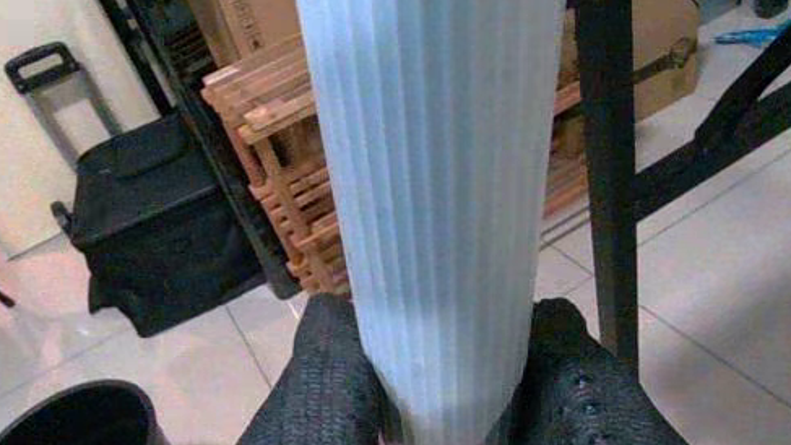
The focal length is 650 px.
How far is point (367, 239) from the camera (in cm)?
6.5
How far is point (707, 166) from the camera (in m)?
0.49
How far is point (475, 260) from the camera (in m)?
0.06
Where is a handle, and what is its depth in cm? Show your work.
Position in the image: (67, 67)
Opposite edges: (12, 81), (70, 52)
Apparent span = √((70 - 12)² + (81 - 52)²) = 65 px
True span ≈ 14.6 cm
Depth = focal length × true span / apparent span = 650 × 14.6 / 65 = 146.0 cm
